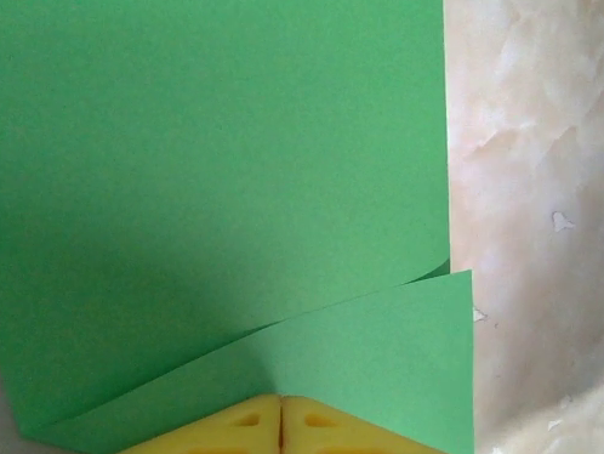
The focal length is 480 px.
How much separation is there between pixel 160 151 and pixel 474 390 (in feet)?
0.38

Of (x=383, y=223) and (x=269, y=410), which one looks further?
(x=383, y=223)

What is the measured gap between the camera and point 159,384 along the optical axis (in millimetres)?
77

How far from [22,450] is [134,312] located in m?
0.03

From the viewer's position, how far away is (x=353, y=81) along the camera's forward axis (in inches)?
3.77

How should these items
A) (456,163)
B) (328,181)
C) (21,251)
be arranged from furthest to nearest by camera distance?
1. (456,163)
2. (328,181)
3. (21,251)

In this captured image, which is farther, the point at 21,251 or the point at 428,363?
the point at 428,363

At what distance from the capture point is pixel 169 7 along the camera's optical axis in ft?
0.23

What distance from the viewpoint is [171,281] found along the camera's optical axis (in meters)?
0.08

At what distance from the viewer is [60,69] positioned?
63 millimetres

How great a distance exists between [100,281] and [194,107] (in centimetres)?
3.1

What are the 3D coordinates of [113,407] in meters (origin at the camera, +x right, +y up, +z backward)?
(-0.030, -0.028, -0.072)

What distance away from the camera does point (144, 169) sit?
7.2cm

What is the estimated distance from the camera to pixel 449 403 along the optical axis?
131mm

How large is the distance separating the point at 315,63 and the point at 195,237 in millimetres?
39

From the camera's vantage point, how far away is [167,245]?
7.6 cm

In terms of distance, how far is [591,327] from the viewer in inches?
7.45

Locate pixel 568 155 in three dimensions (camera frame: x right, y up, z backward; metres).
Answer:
(0.086, 0.023, -0.158)

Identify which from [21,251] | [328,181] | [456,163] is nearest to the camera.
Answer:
[21,251]

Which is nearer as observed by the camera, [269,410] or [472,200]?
[269,410]

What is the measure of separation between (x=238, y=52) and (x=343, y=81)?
0.94 inches

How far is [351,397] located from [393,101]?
0.07 metres

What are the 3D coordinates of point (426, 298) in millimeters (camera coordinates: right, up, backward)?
(31, -18, -119)
